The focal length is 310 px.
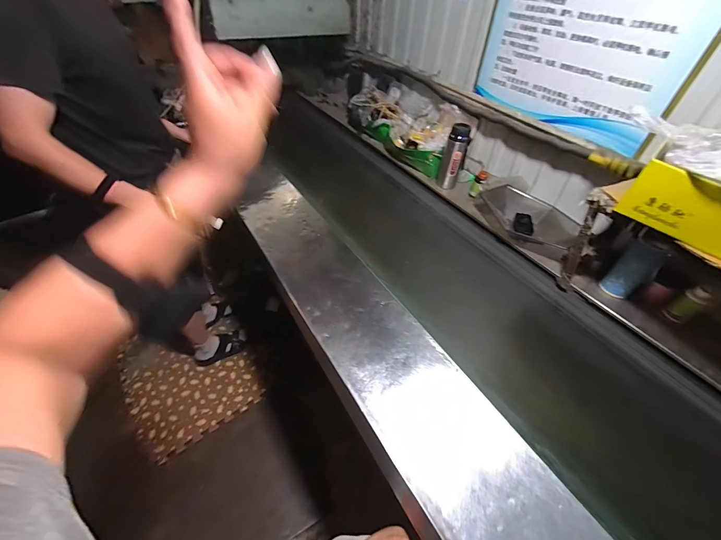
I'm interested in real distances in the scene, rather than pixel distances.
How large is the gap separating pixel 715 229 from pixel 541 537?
616 mm

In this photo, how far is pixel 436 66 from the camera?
4.203 feet

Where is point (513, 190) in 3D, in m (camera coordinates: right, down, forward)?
(0.577, -0.301, 1.179)

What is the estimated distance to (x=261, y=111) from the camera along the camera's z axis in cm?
29.5

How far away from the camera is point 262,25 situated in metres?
1.267

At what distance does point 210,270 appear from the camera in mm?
1857

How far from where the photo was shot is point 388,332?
0.727m

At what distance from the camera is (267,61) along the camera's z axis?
29.1 centimetres

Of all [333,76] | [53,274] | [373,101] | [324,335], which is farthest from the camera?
[333,76]

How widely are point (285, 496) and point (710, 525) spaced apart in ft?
3.758

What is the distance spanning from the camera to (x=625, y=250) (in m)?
0.854

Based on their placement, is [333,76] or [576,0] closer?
[576,0]

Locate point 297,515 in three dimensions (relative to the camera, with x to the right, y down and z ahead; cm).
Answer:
(-22.4, 87.5, 110.9)

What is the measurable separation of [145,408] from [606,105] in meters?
1.947

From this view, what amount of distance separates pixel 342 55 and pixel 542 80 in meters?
1.202

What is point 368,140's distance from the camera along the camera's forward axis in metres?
1.572

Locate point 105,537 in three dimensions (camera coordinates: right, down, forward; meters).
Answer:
(-0.818, 0.860, 1.000)

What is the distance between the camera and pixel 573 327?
0.949m

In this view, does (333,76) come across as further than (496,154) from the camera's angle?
Yes

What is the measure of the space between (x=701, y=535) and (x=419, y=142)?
129.2cm

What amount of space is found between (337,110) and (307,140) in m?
0.490

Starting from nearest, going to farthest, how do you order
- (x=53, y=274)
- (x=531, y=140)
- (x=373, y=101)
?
(x=53, y=274), (x=531, y=140), (x=373, y=101)

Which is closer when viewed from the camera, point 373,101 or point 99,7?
point 99,7
